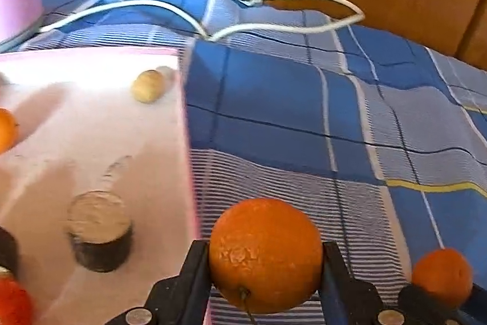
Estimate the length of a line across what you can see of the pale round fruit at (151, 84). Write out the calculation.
Actual span ≈ 3.0 cm
Edge pixels: (134, 98), (164, 75)
Span in the image = √((164 − 134)² + (98 − 75)²) = 38 px
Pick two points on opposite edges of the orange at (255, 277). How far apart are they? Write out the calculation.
Actual span ≈ 3.5 cm
Edge pixels: (208, 262), (312, 295)
Span in the image = √((312 − 208)² + (295 − 262)²) = 109 px
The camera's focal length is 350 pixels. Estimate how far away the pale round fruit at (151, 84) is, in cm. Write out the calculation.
Distance = focal length × actual span / span in the image = 350 × 3.0 / 38 = 27.6 cm
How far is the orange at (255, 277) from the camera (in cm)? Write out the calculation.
Distance = focal length × actual span / span in the image = 350 × 3.5 / 109 = 11.2 cm
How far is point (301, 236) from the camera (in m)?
0.11
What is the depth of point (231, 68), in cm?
31.9
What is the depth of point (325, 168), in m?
0.27
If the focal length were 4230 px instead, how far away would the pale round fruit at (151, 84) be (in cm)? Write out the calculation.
Distance = focal length × actual span / span in the image = 4230 × 3.0 / 38 = 333.9 cm
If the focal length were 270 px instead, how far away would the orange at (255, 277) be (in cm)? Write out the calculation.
Distance = focal length × actual span / span in the image = 270 × 3.5 / 109 = 8.7 cm
